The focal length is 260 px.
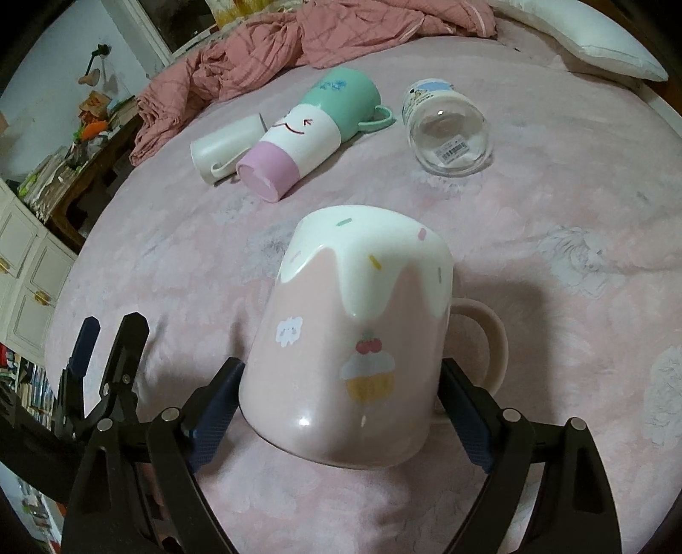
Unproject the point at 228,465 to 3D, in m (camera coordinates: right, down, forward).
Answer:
(-0.077, 0.123, 0.138)

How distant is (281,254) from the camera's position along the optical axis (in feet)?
0.734

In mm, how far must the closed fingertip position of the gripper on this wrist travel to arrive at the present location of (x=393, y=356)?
57

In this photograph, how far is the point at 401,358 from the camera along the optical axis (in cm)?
7.8

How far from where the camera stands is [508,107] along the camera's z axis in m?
0.252

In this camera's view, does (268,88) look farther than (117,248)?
Yes

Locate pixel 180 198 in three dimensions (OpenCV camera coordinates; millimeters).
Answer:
(-287, -160, 385)

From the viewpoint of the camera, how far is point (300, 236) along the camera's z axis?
100 mm

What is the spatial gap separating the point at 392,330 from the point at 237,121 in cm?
37.9

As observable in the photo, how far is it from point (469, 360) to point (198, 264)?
0.896 ft

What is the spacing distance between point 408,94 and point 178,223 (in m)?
0.354

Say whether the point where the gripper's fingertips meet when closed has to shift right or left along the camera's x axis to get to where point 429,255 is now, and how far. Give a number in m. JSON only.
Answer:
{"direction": "right", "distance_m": 0.031}

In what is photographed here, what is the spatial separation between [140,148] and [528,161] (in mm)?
1291

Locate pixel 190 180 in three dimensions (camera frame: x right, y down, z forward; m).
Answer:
(-0.288, -0.207, 0.412)

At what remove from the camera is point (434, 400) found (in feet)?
0.290

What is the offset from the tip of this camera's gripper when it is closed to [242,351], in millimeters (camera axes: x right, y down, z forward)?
(-74, 11, 53)

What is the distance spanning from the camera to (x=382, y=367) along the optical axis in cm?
7.5

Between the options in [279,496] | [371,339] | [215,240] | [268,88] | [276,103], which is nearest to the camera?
[371,339]

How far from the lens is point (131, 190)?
60.3 cm

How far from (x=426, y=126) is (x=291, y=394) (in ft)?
0.752

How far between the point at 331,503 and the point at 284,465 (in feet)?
0.123

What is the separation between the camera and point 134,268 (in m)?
0.321

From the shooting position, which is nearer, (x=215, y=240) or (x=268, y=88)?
(x=215, y=240)

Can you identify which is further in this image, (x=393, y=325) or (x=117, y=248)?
(x=117, y=248)

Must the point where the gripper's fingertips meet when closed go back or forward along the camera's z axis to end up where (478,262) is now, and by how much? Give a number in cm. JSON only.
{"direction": "forward", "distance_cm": 3.4}

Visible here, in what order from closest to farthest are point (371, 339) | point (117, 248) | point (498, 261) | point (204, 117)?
1. point (371, 339)
2. point (498, 261)
3. point (117, 248)
4. point (204, 117)

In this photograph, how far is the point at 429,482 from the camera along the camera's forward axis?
0.102 metres
